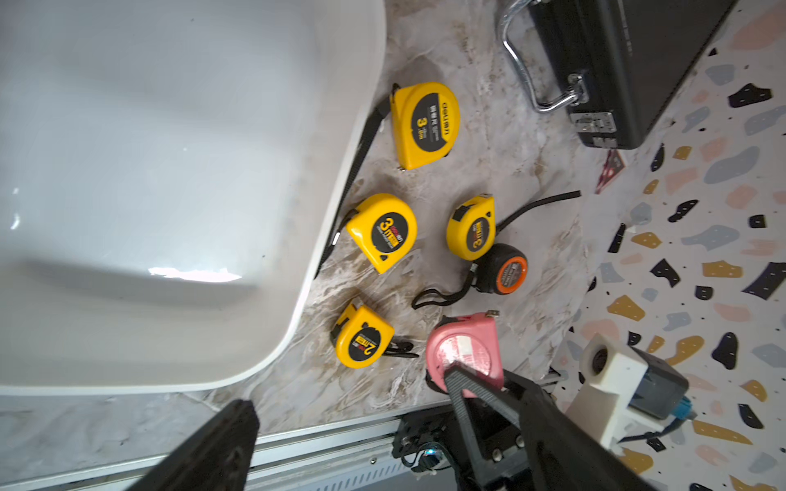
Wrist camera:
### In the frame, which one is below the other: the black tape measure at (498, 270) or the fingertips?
The fingertips.

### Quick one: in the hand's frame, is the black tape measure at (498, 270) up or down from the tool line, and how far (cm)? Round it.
Down: 7 centimetres.

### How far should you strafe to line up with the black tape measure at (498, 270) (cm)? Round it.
Right: 12 centimetres.

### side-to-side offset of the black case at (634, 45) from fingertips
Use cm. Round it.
Right: 21 centimetres.

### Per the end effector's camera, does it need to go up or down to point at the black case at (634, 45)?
Up.

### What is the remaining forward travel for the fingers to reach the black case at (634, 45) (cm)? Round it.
22 centimetres.

